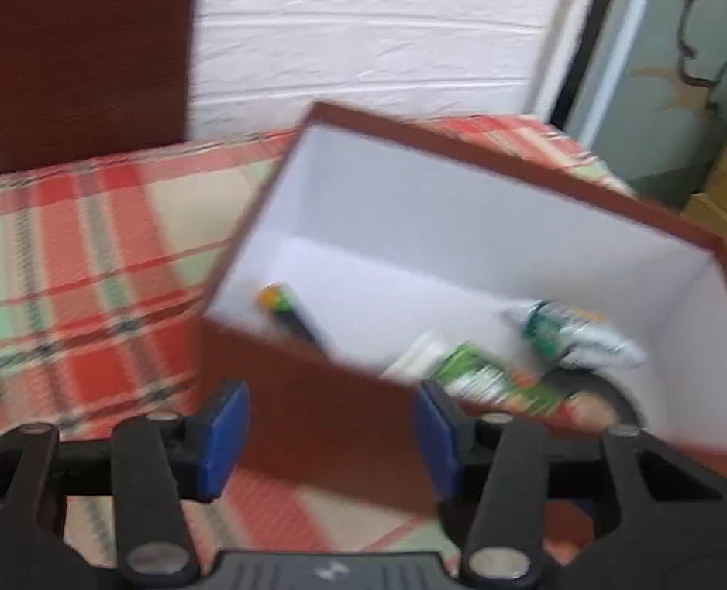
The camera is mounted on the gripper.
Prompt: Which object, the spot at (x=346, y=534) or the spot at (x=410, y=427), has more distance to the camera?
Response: I think the spot at (x=346, y=534).

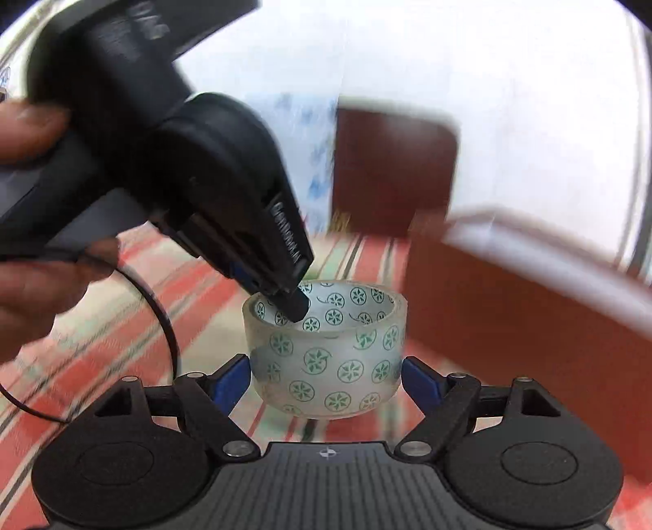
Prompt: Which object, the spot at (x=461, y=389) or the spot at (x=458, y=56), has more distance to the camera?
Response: I think the spot at (x=458, y=56).

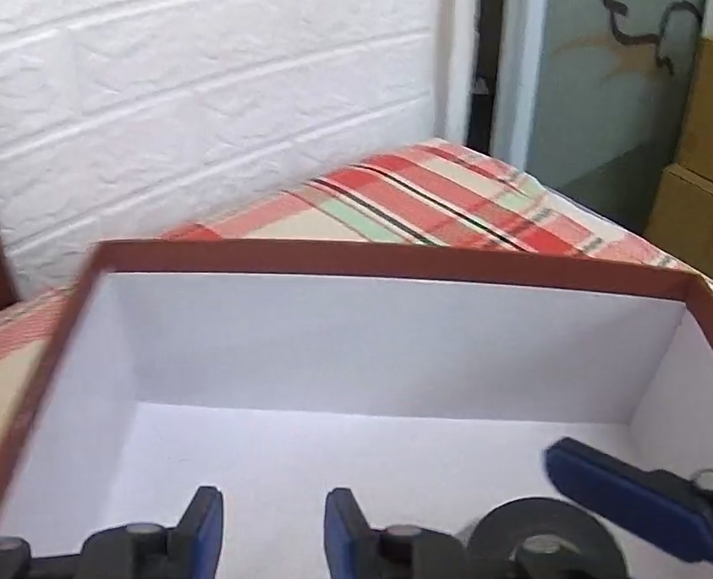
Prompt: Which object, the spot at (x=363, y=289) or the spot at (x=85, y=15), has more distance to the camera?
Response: I think the spot at (x=85, y=15).

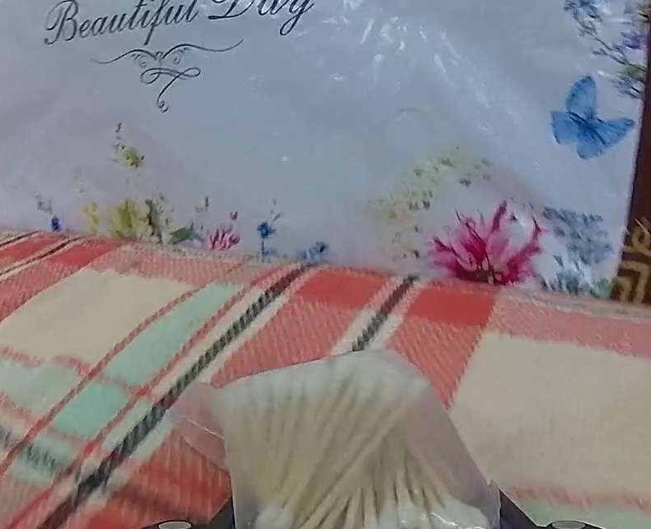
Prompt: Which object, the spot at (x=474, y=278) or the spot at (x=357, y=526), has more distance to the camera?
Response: I think the spot at (x=474, y=278).

